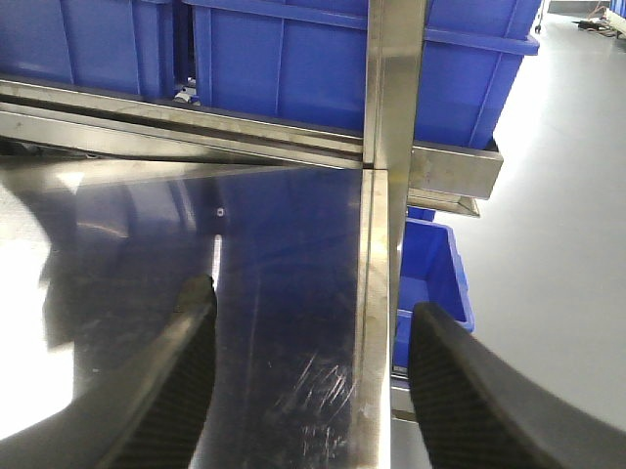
Locate a blue bin with one point. Answer in JSON. Answer: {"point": [430, 275]}
So how far away from us is the spot at (x=138, y=143) in this picture? Answer in cm. Round it. Answer in JSON. Answer: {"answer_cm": 70}
